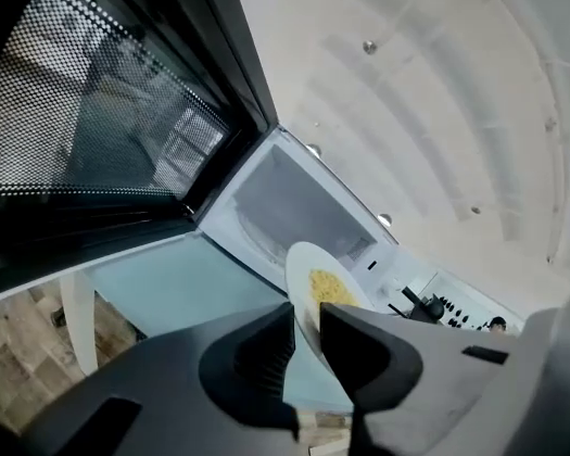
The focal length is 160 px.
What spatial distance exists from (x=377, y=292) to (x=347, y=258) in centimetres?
10.0

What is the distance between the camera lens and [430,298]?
1.13 metres

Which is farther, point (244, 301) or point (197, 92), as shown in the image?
point (244, 301)

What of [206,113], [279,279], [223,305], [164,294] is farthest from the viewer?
[279,279]

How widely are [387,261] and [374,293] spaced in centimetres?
7.5

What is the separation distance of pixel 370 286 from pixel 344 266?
0.07m

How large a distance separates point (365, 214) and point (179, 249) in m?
0.33

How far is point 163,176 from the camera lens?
0.17m

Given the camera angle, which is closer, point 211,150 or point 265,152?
point 211,150

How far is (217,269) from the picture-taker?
276 mm

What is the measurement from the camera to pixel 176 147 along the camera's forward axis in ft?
0.48

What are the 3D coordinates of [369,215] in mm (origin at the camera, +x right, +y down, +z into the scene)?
(163, -24, 290)

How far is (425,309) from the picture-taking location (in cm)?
107.7

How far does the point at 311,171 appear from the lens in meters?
0.27

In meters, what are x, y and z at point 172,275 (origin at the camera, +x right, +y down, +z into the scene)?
(-0.152, 0.063, 0.199)

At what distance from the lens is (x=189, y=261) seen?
24.4cm

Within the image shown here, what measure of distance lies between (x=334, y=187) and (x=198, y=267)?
0.27 m

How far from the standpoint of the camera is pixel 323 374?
211 millimetres

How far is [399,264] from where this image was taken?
0.29 m

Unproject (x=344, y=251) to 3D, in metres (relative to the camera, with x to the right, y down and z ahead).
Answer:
(0.147, 0.059, 0.387)

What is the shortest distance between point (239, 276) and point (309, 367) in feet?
0.65

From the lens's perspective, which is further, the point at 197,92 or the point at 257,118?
the point at 257,118

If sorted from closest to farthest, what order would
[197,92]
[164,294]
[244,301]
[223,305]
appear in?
[197,92], [164,294], [223,305], [244,301]
